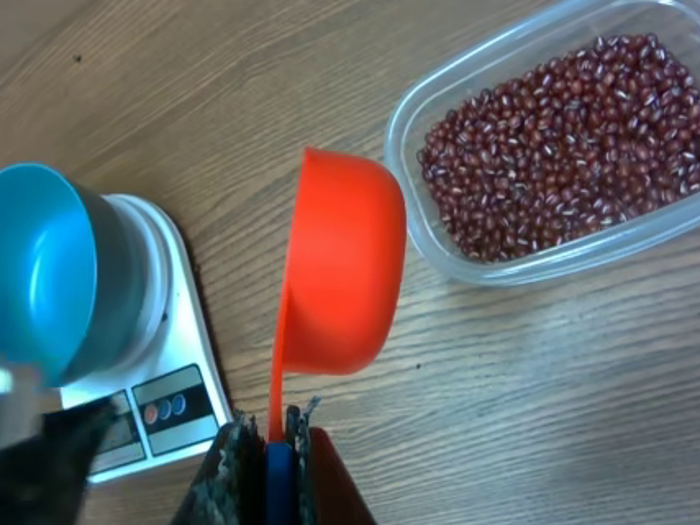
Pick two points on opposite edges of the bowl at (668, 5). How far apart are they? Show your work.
Physical span ≈ 12.2 cm
Opposite edges: (525, 19), (640, 250)
Apparent span = √((640 - 525)² + (250 - 19)²) = 258 px
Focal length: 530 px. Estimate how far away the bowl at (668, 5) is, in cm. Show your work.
Distance from the camera = focal length · physical span / apparent span = 530 · 12.2 / 258 = 25.1 cm
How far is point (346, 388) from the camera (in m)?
0.355
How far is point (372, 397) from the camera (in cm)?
34.6
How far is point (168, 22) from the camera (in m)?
0.466
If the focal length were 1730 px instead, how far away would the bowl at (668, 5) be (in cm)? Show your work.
Distance from the camera = focal length · physical span / apparent span = 1730 · 12.2 / 258 = 81.8 cm
